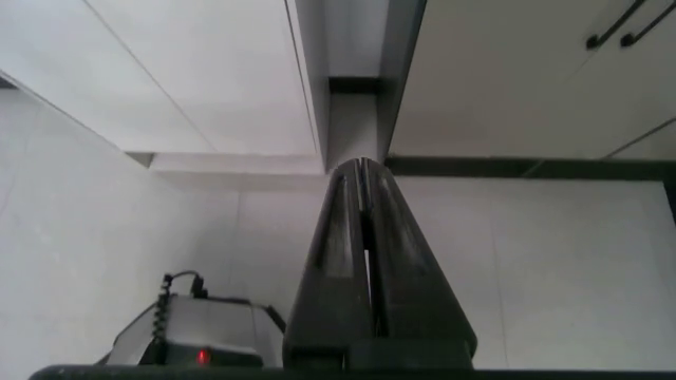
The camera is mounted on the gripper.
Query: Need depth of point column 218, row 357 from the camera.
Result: 0.945 m
